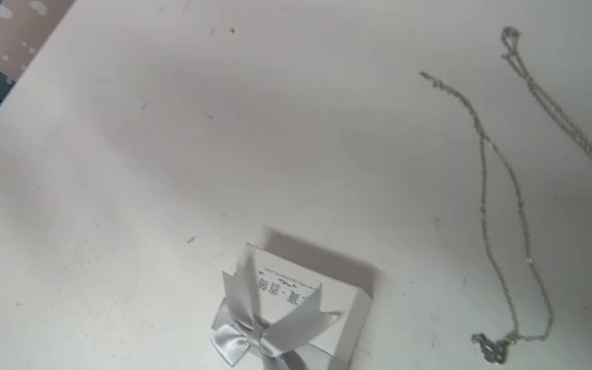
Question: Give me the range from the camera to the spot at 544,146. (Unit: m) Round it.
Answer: It's about 0.27 metres away.

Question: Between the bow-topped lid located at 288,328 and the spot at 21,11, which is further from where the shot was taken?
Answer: That would be the spot at 21,11.

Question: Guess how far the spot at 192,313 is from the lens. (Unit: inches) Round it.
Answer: I'd say 12 inches.

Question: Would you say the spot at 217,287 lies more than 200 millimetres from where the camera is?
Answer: yep

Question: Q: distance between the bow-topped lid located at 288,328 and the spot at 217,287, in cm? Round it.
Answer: 7 centimetres or so.

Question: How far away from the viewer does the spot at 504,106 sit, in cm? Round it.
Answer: The spot at 504,106 sits about 29 centimetres away.

